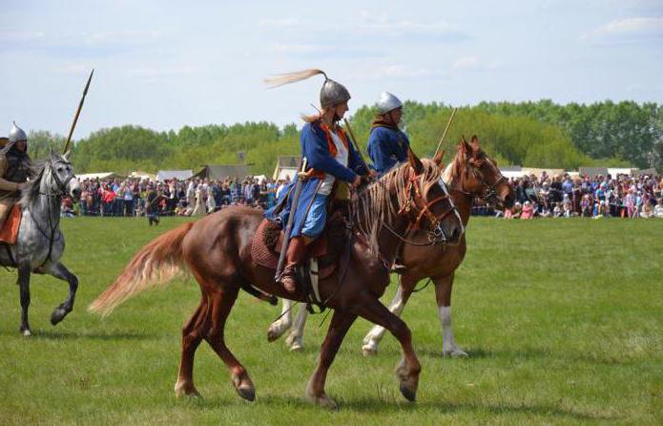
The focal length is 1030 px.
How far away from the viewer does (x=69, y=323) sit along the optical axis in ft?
51.2

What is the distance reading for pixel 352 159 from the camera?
1052 cm

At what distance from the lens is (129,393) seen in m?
10.6

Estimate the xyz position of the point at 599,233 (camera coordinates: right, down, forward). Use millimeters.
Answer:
(8808, 674, 33688)

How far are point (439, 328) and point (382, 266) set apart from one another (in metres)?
5.18

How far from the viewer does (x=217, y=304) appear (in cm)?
1020

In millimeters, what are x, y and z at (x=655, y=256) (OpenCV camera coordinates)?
(7944, 1063, 25109)

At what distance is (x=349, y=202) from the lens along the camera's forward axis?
1012 centimetres

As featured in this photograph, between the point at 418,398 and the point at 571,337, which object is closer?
the point at 418,398

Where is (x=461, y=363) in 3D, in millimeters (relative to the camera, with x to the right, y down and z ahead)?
(1511, 1749, 11938)

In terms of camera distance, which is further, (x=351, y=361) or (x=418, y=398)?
(x=351, y=361)

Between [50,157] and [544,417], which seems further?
[50,157]

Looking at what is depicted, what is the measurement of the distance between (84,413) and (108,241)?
2418cm

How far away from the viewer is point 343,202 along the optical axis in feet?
33.2

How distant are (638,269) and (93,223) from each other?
2961 cm

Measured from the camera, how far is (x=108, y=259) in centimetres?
2677

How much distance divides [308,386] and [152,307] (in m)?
8.16

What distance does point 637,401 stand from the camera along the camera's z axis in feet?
32.2

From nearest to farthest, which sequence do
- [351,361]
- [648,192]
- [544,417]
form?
[544,417], [351,361], [648,192]

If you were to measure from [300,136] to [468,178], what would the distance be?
11.2ft

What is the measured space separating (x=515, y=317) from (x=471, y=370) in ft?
13.8

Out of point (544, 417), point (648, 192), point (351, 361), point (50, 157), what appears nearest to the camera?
point (544, 417)

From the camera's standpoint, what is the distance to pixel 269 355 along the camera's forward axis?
12711 millimetres
